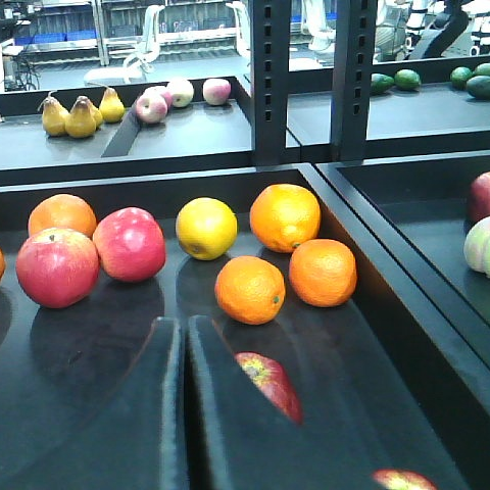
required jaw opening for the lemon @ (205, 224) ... 0.08 meters
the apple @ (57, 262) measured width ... 0.10 meters
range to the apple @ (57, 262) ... 0.58 meters
